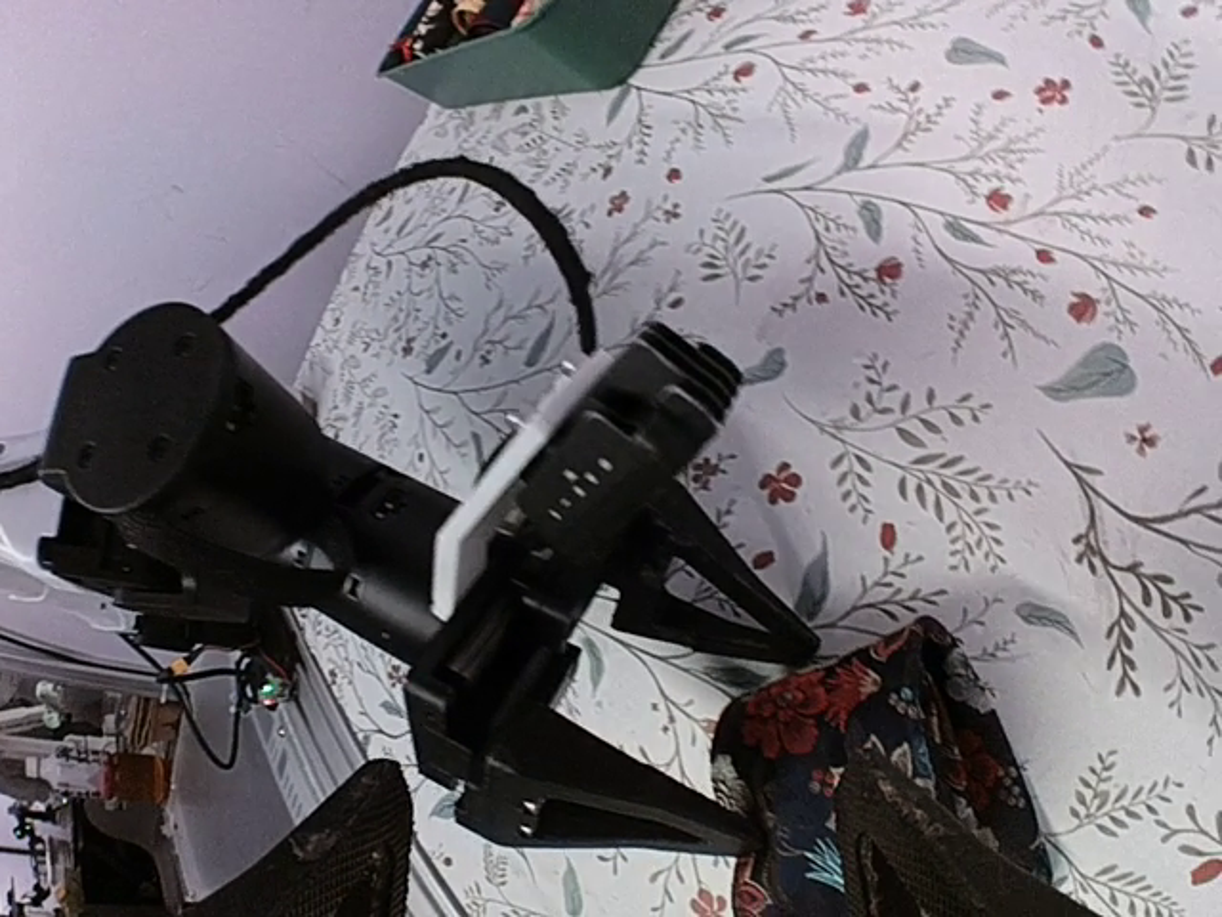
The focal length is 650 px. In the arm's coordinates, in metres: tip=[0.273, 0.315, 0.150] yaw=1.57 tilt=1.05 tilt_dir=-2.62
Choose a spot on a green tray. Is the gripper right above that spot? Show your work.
Green tray: pixel (579, 46)
Going straight down, the gripper lands at: (893, 731)
Offset right in the picture ≈ -0.086 m
Offset up in the picture ≈ 0.380 m
Picture right, in the arm's axes = (cos(yaw), sin(yaw)) = (cos(1.57), sin(1.57)) = (0.001, 1.000)
Picture up, in the arm's axes = (-sin(yaw), cos(yaw)) = (-1.000, 0.001)
Move = offset right × picture right + offset up × picture up = -0.086 × (0.001, 1.000) + 0.380 × (-1.000, 0.001) = (-0.380, -0.086) m
New position = tip + move = (0.273, 0.315) + (-0.380, -0.086) = (-0.107, 0.229) m
Distance to move = √((-0.380)² + (-0.086)²) = 0.390 m
Lined up (within 0.02 m)? 0.390 ≥ 0.02, so no
